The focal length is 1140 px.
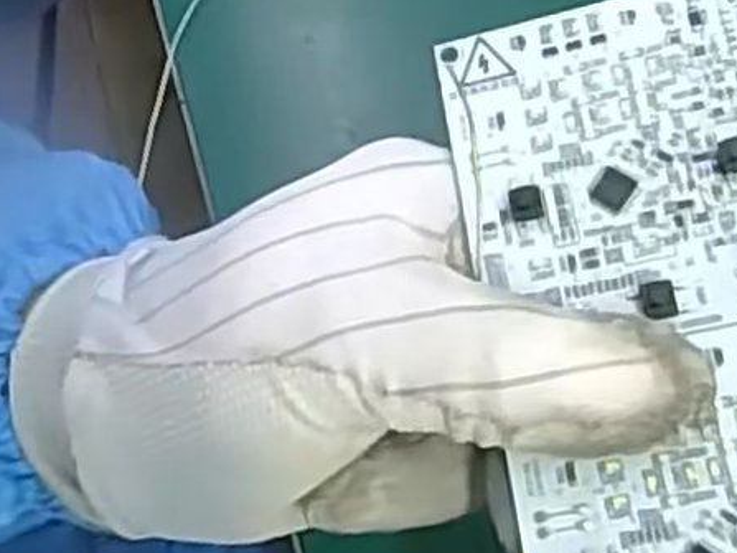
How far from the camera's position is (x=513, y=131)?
0.749 ft

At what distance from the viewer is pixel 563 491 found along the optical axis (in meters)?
0.207

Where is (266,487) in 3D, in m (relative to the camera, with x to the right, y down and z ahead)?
(-0.020, 0.041, 0.228)

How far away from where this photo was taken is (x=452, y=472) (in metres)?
0.231

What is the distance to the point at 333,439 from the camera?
21.6 cm

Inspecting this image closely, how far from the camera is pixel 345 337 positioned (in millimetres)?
204

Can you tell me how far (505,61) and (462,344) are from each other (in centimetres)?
6.6

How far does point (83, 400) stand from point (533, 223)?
9.3cm

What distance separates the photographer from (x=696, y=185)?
21.5 cm

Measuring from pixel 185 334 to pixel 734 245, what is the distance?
0.340 feet

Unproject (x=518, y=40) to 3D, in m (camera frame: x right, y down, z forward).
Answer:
(0.031, -0.049, 0.232)

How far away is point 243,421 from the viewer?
0.212m

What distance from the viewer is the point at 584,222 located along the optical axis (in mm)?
219

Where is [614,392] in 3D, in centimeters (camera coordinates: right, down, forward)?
(4.2, 1.9, 19.4)

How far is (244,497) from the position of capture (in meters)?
0.230
